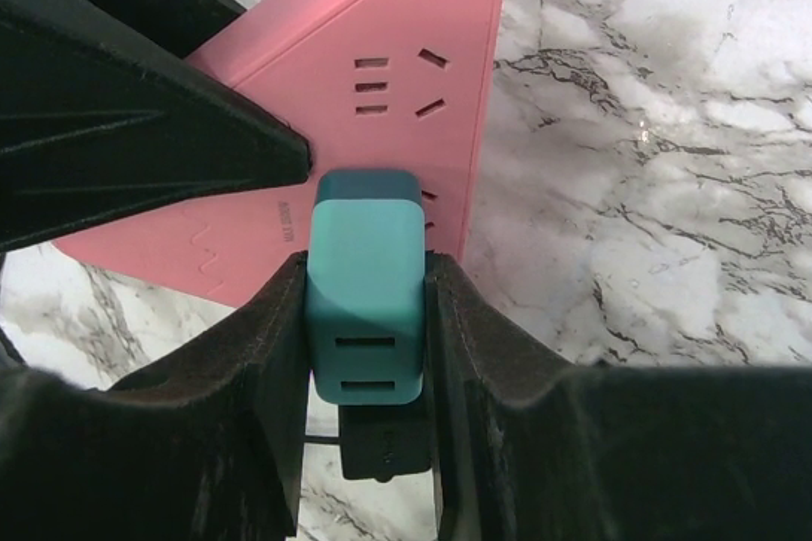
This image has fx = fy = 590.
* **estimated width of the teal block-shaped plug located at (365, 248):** 2.4 cm
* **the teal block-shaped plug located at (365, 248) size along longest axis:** 5.6 cm
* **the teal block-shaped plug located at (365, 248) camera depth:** 12.7 cm
